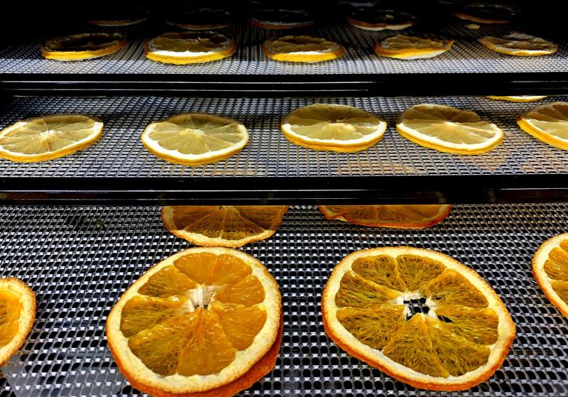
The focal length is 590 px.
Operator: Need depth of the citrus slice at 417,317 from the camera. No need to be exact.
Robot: around 8 in
